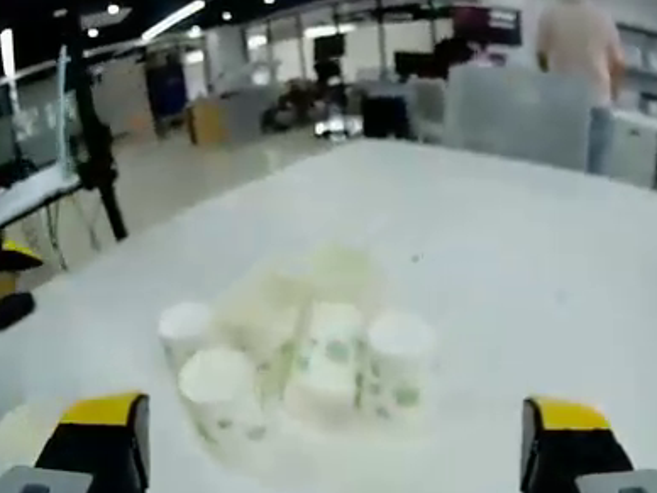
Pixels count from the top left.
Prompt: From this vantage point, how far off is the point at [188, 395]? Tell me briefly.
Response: Close to 0.205 meters.

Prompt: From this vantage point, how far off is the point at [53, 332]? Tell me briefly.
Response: Close to 0.385 meters.

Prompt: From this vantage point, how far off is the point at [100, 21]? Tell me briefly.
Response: Close to 3.820 meters.

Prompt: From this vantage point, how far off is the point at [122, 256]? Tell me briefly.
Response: Close to 0.575 meters.

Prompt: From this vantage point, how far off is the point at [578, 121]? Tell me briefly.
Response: Close to 0.736 meters.

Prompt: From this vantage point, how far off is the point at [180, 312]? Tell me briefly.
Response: Close to 0.283 meters.

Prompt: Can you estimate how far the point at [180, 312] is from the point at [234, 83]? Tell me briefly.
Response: Close to 5.609 meters.

